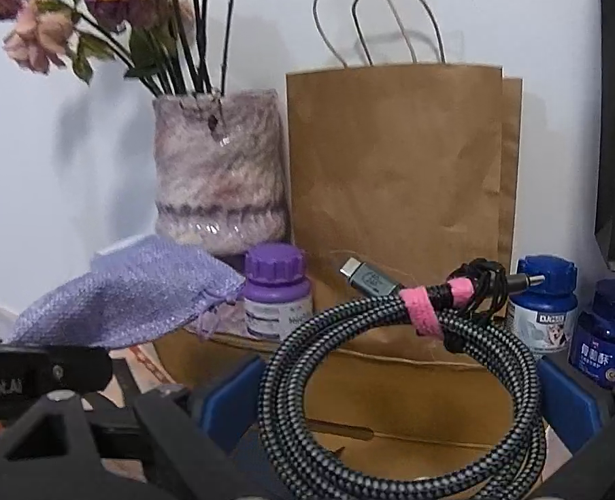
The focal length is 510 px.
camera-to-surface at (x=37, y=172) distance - 75.7 centimetres
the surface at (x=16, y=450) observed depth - 7.1 centimetres
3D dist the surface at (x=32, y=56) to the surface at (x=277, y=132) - 24.9 centimetres
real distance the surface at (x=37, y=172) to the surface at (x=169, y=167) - 45.7 centimetres
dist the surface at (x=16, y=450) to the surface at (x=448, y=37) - 45.5 centimetres
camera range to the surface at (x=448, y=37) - 42.2 centimetres
